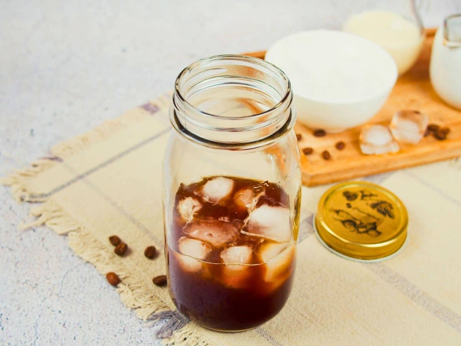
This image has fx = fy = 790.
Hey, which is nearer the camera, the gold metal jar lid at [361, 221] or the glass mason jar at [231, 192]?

glass mason jar

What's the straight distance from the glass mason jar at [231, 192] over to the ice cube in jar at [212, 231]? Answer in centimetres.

3.0

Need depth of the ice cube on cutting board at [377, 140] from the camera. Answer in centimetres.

66.9

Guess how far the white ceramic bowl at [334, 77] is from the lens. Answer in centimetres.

67.7

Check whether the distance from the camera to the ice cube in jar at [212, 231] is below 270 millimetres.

No.

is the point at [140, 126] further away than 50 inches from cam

No.

